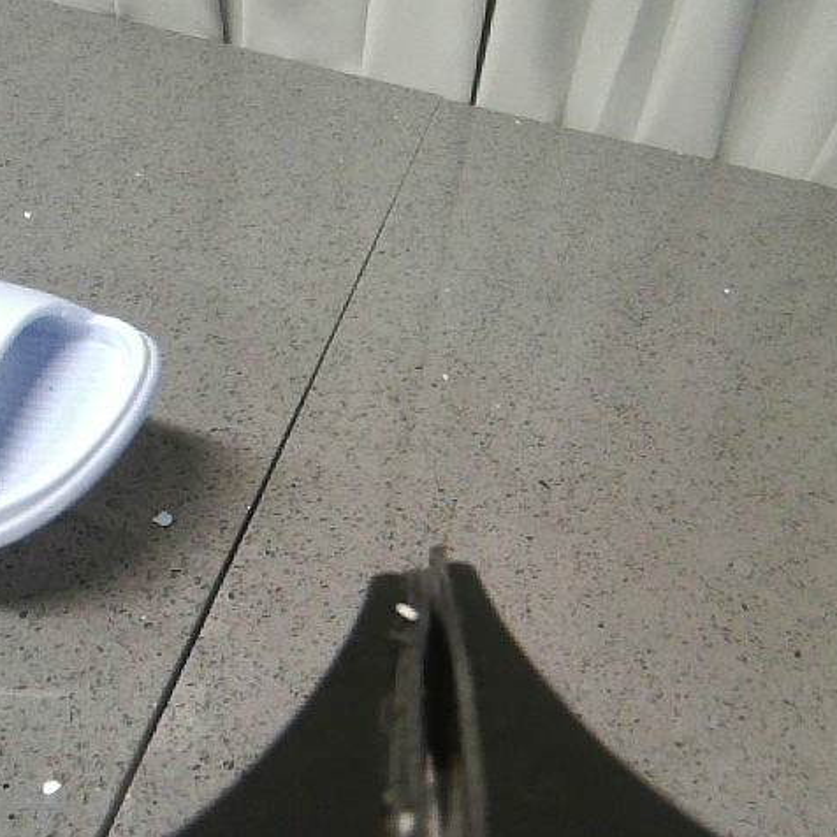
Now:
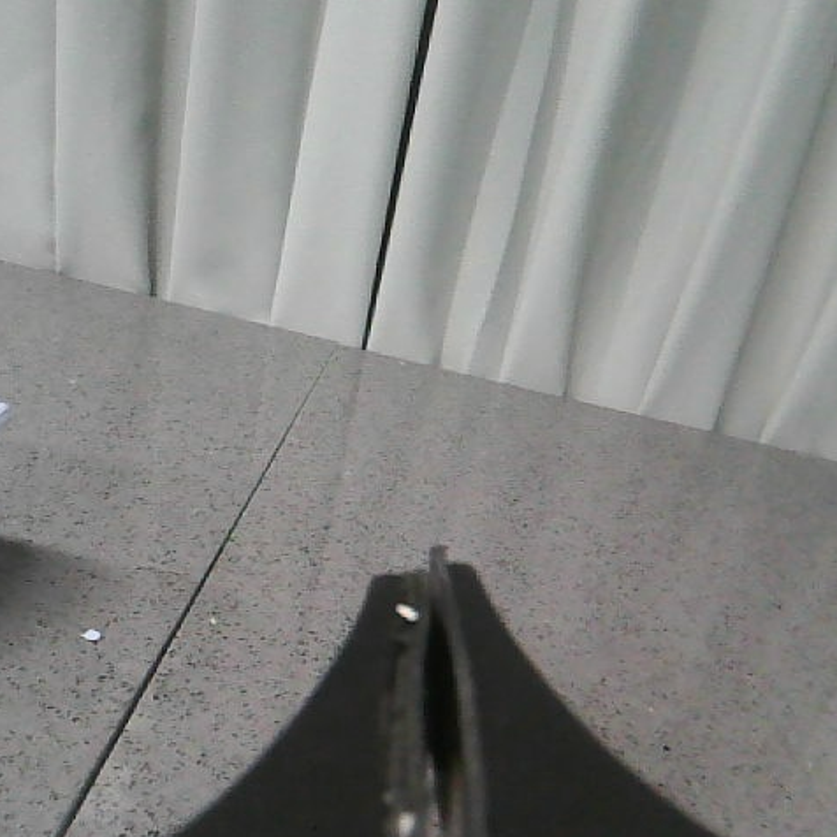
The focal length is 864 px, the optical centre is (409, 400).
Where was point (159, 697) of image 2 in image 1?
[234, 595]
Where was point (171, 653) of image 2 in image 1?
[248, 539]
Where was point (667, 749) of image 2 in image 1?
[798, 656]
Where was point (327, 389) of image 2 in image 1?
[427, 168]
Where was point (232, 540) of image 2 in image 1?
[315, 389]
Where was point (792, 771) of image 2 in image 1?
out of view
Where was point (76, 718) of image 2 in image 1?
[148, 624]
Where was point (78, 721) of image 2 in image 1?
[150, 628]
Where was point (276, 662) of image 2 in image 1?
[361, 548]
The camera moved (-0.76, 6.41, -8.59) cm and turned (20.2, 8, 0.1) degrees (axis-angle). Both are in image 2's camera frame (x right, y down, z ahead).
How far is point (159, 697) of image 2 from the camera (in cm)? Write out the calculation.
In image 1: (234, 595)
Lens distortion: small
Without the rotation = (234, 595) rotated by (-20.2, -8, -0.1) degrees = (62, 979)
Disparity in y = 979 − 697 = 282 px
Pixels from centre = 979 − 400 = 579 px
Depth = (focal length × move down − pixels from centre × move ahead) / disparity = (864 × 6.41 − 579 × (-8.59)) / 282 = (5538.24 − (-4973.61)) / 282 = 10511.85 / 282 = 37.3 cm
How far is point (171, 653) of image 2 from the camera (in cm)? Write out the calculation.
In image 1: (248, 539)
Lens distortion: small
Without the rotation = (248, 539) rotated by (-20.2, -8, -0.1) degrees = (87, 900)
Disparity in y = 900 − 653 = 247 px
Pixels from centre = 900 − 400 = 500 px
Depth = (focal length × move down − pixels from centre × move ahead) / disparity = (864 × 6.41 − 500 × (-8.59)) / 247 = (5538.24 − (-4295)) / 247 = 9833.24 / 247 = 39.8 cm
